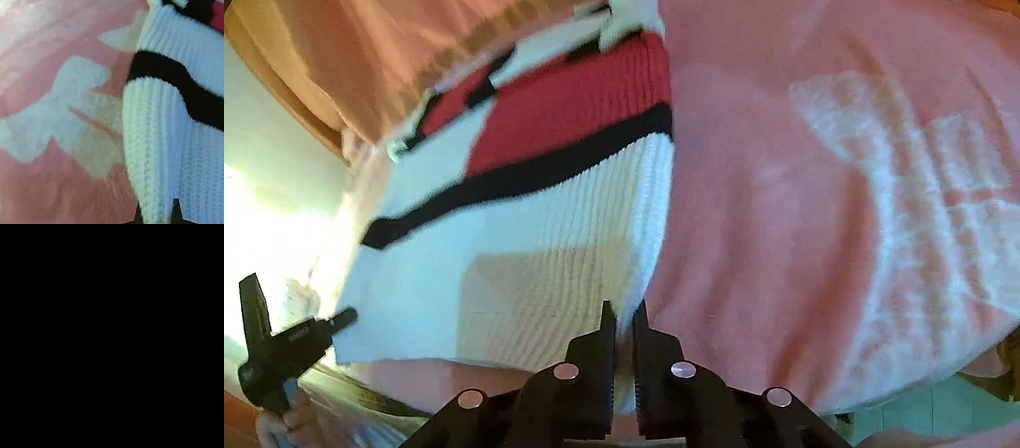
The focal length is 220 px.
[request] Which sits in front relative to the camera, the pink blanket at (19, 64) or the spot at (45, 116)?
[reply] the spot at (45, 116)
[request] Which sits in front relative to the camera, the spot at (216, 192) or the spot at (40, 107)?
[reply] the spot at (216, 192)
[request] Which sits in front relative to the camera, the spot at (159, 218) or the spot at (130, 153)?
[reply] the spot at (159, 218)
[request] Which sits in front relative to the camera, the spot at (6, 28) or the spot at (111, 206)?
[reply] the spot at (111, 206)
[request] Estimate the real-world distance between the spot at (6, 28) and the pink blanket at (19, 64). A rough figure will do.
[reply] 68 mm
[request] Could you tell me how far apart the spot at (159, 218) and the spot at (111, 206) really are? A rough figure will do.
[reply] 45 mm
